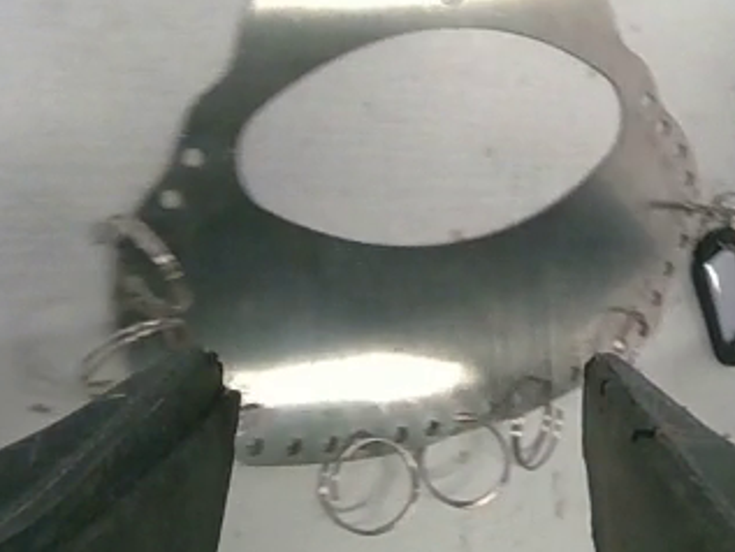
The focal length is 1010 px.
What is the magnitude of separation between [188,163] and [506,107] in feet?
0.278

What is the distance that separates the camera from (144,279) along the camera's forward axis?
0.208m

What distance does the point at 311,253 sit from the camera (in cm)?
22.7

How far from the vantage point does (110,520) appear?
0.097 m

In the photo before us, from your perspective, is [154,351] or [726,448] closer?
[726,448]

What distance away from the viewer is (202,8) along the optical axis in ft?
0.671

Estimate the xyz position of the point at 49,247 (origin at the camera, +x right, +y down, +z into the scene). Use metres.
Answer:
(-0.061, -0.006, 0.197)

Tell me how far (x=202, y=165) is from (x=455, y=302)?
75mm

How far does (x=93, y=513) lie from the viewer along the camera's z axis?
0.307ft

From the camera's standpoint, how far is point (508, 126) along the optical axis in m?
0.251

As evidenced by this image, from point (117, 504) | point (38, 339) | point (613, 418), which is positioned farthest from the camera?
point (38, 339)

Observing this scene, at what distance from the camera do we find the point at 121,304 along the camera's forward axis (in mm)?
206

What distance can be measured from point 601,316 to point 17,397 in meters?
0.156

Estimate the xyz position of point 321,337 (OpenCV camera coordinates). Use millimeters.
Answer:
(-10, 14, 232)

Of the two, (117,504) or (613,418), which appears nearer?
(117,504)

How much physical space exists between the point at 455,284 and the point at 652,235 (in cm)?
7.1

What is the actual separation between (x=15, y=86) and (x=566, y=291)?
0.150 metres

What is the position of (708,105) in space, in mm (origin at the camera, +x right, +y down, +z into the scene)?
(101, -50, 289)

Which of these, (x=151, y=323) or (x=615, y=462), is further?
(x=151, y=323)

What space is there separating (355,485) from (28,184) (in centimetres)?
10.4

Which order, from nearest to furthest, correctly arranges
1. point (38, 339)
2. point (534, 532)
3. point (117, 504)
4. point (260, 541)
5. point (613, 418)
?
point (117, 504), point (613, 418), point (38, 339), point (260, 541), point (534, 532)

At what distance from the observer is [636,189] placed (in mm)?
279

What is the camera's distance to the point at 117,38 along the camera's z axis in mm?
197
